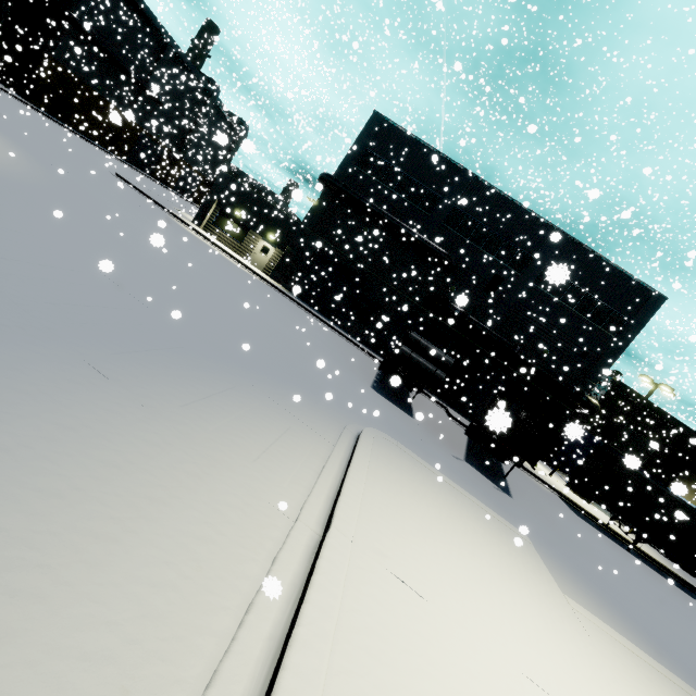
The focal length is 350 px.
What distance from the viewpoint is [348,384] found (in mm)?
13500

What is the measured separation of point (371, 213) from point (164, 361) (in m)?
22.7

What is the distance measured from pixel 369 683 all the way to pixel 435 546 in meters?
3.15

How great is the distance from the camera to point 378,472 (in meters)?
7.06

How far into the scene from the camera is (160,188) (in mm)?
45906

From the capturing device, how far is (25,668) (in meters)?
2.04

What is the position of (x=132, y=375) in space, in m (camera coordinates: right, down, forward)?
(-3.27, 0.42, 5.27)

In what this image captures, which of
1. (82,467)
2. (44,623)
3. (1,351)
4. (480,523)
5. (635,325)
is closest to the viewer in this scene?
(44,623)

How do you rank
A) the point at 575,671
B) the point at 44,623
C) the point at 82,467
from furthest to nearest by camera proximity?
the point at 575,671, the point at 82,467, the point at 44,623

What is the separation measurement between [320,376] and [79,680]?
32.4 feet

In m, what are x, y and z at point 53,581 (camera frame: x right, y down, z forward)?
(-2.10, 1.67, 2.49)

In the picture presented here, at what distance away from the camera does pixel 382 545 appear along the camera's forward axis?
16.0 ft

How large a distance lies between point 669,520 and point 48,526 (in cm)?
2685

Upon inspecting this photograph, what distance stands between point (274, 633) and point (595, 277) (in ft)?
97.1

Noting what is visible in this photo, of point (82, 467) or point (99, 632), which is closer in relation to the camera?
point (99, 632)

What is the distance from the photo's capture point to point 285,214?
27.8 m

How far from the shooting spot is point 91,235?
10164mm

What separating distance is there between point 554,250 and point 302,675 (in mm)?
28672

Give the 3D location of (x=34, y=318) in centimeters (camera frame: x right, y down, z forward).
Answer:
(-455, -43, 505)

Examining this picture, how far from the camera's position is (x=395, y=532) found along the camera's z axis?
17.7 ft

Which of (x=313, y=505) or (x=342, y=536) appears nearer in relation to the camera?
(x=342, y=536)

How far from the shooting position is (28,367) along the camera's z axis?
4.13 m

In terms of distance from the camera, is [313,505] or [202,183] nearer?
[313,505]
